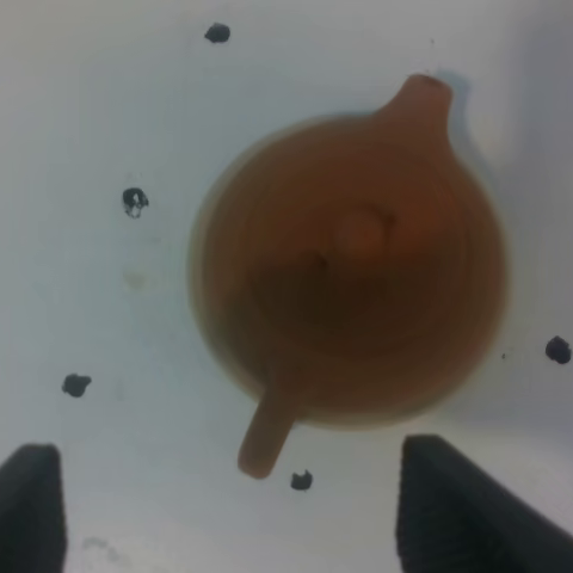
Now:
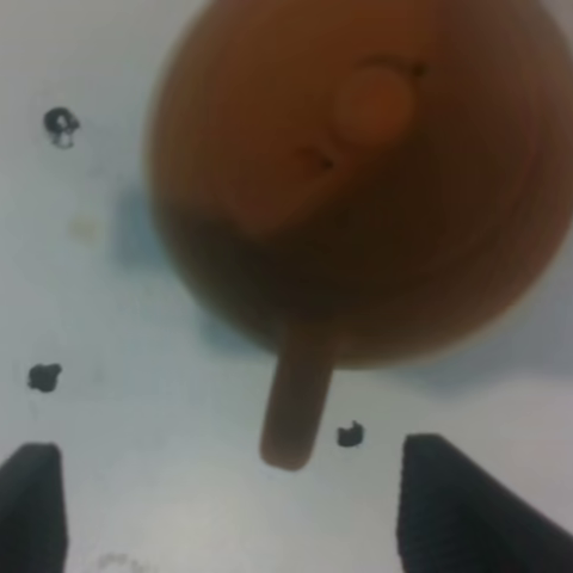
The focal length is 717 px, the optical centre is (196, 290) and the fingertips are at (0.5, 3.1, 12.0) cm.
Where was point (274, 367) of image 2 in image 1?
[261, 398]
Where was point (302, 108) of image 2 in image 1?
[316, 227]
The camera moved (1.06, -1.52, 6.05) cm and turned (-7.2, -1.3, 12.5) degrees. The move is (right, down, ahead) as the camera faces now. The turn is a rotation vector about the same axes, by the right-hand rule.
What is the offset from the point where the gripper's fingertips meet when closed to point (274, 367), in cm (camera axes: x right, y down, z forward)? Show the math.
Match in image 1: (261, 398)
Lens distortion: small
Without the rotation = (261, 398) rotated by (7.2, 1.3, -12.5) degrees = (289, 290)
Shift in y = 290 - 367 = -77 px
Pixels from centre = 290 - 290 = 0 px
Depth = (focal length * move down - pixels from centre * move ahead) / shift = (717 * (-1.52) - 0 * 6.05) / (-77) = (-1089.84 - 0) / (-77) = -1089.84 / (-77) = 14.2 cm
Right of the camera = (x - centre x) * depth / focal length = (274 - 196) * 14.2 / 717 = 1.5 cm
Down from the camera = (y - centre y) * depth / focal length = (367 - 290) * 14.2 / 717 = 1.5 cm
From the fingertips = (right, down, depth) - fingertips = (1.5, 1.5, 14.2) - (0.5, 3.1, 12.0) = (1.0, -1.6, 2.2) cm
Between the fingers? no
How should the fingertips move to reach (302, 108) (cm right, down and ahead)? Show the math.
Match in image 1: (316, 227)
Lens distortion: small
Without the rotation = (316, 227) rotated by (7.2, 1.3, -12.5) degrees = (309, 108)
Shift in x = 309 - 302 = 7 px, too small to triangulate
Depth ≈ 12.6 cm
Right of the camera = (x - centre x) * depth / focal length = (302 - 196) * 12.6 / 717 = 1.9 cm
Down from the camera = (y - centre y) * depth / focal length = (108 - 290) * 12.6 / 717 = -3.2 cm
From the fingertips = (right, down, depth) - fingertips = (1.9, -3.2, 12.6) - (0.5, 3.1, 12.0) = (1.4, -6.3, 0.6) cm
Between the fingers? no
